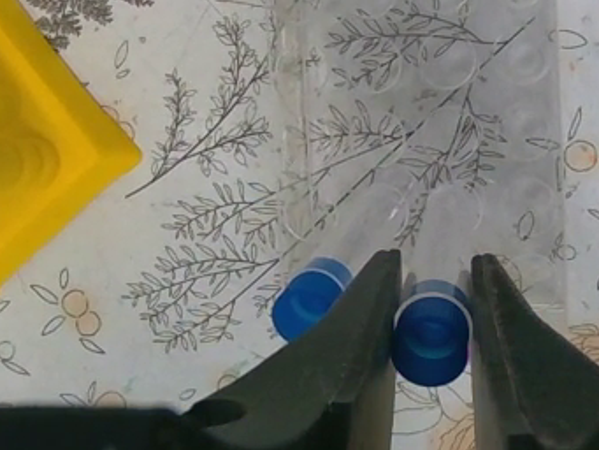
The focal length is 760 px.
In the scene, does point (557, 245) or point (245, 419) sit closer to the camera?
point (245, 419)

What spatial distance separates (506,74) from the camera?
21.0cm

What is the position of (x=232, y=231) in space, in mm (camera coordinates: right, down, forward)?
(-20, 2, 245)

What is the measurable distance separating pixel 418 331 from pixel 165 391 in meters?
0.148

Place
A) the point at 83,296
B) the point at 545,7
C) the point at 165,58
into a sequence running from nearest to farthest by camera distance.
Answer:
1. the point at 545,7
2. the point at 165,58
3. the point at 83,296

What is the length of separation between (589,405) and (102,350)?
214 mm

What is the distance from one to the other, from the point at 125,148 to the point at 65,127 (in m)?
0.018

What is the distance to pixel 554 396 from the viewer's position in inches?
3.05

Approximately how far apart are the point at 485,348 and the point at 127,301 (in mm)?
181

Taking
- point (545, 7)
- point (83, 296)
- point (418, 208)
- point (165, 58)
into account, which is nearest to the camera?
point (545, 7)

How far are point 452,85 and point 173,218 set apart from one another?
3.88 inches

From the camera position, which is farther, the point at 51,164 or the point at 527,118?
the point at 51,164

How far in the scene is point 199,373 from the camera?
256mm

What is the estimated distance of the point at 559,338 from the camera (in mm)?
96

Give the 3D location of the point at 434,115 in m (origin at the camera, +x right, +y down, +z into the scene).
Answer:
(0.040, -0.032, 0.219)

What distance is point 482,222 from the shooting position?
21.8 centimetres

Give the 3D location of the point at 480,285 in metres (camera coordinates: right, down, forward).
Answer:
(0.030, 0.010, 0.121)

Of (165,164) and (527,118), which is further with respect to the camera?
(165,164)

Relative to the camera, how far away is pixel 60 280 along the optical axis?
26.8 cm

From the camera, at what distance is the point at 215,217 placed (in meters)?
0.247

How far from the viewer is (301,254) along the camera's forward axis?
0.239 m

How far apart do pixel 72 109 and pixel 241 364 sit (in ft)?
0.309

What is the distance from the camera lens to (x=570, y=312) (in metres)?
0.213
